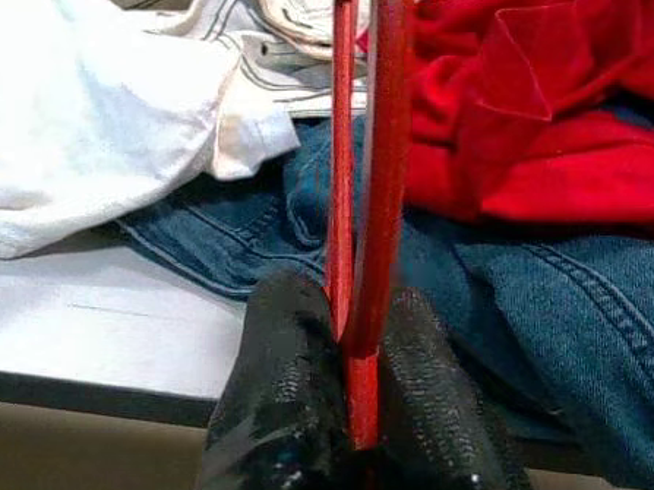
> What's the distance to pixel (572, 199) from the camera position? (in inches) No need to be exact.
8 in
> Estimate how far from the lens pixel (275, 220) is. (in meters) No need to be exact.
0.28 m
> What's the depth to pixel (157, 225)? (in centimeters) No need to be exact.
26 cm
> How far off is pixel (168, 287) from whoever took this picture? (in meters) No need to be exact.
0.25 m
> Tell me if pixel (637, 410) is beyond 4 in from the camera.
Yep
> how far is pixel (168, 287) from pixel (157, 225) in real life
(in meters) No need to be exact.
0.03 m
